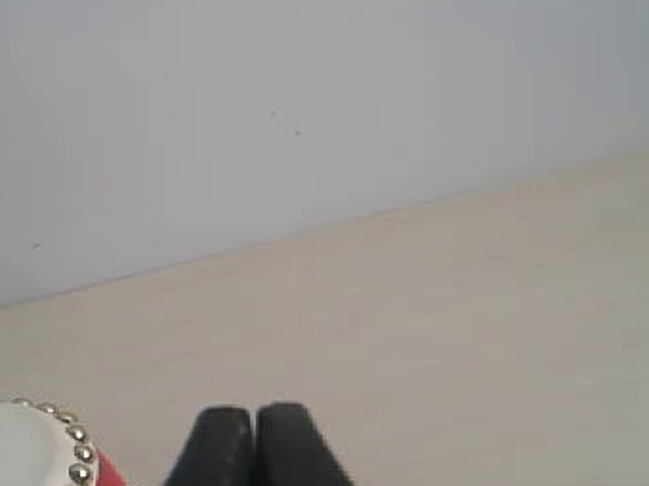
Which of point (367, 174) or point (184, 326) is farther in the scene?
point (367, 174)

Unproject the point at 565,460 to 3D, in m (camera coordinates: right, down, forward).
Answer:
(0.105, 0.096, 0.432)

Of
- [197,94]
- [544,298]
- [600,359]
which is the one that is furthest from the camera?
[197,94]

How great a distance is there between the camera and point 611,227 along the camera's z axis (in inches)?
24.27

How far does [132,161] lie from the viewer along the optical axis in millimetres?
636

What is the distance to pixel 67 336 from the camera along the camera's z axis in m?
0.613

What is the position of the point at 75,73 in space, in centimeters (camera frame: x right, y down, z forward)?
(-16.2, -11.1, 59.9)

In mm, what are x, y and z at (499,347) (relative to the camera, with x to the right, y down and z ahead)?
(93, 56, 519)

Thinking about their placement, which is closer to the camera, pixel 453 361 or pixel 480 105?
pixel 453 361

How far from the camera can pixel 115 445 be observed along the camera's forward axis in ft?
1.632

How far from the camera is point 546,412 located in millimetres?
464

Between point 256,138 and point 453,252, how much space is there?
0.507 feet

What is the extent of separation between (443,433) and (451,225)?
0.225m

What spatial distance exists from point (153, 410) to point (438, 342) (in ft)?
0.534

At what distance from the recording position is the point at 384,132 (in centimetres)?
67.0

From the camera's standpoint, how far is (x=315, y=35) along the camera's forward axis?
2.050 ft

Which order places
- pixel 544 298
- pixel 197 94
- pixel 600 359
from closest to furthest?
pixel 600 359, pixel 544 298, pixel 197 94

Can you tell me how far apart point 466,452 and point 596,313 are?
5.22 inches

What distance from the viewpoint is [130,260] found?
671 mm

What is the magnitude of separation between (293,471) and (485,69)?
59.6 centimetres

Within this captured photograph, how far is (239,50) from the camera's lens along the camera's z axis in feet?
2.026

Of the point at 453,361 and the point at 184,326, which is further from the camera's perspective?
the point at 184,326

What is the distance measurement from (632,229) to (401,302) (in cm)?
15.4
